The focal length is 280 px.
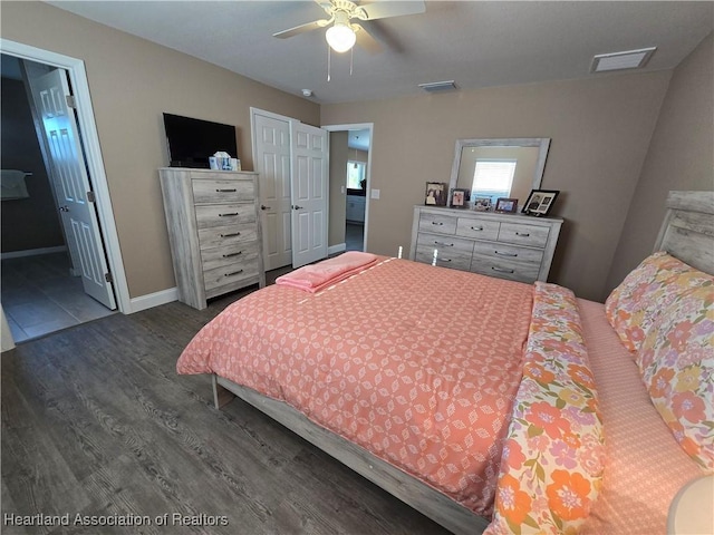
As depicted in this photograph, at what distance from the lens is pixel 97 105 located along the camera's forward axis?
2.23 m

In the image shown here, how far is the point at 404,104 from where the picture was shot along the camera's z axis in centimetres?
355

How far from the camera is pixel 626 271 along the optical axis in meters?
2.38

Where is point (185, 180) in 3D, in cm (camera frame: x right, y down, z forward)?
(-150, -76, 243)

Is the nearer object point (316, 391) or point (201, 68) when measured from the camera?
point (316, 391)

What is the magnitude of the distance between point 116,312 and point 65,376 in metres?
0.92

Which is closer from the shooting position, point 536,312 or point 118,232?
point 536,312

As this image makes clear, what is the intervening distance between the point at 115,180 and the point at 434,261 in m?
3.15

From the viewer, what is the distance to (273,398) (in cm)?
132

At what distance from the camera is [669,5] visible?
1566 mm

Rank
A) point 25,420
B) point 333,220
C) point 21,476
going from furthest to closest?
point 333,220
point 25,420
point 21,476

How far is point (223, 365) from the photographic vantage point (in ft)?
4.68

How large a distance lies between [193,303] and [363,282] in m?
1.97

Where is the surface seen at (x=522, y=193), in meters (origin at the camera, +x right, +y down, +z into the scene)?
(1.84, -0.82, 3.10)

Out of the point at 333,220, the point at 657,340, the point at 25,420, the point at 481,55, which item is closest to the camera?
the point at 657,340

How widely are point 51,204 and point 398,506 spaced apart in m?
6.19

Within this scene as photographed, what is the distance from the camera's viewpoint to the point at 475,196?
10.9ft

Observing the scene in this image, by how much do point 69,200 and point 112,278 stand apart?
0.87m

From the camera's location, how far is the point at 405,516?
1177 millimetres

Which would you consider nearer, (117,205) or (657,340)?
(657,340)

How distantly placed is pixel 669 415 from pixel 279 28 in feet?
9.81

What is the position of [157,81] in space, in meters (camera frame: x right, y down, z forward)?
(-1.80, -1.68, 2.53)

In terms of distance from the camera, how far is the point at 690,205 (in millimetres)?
1461
